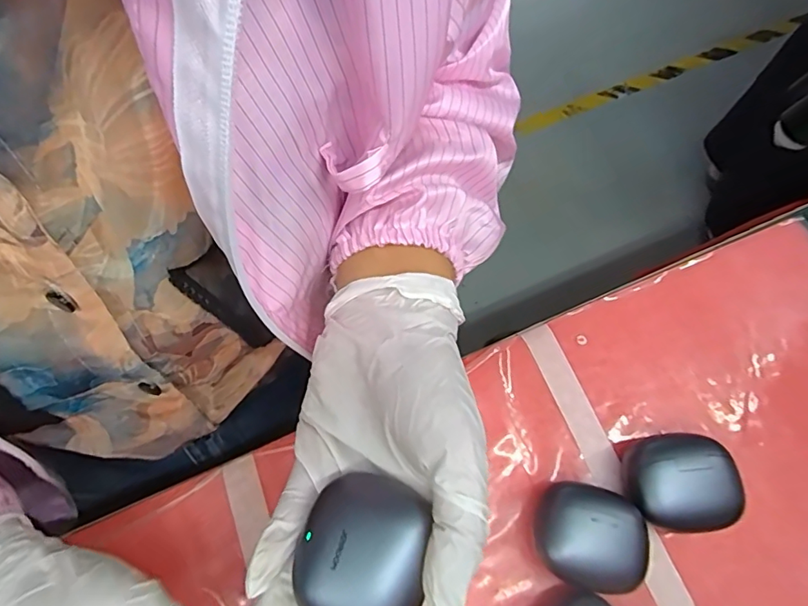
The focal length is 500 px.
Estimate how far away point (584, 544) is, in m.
0.25
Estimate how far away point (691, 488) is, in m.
0.26
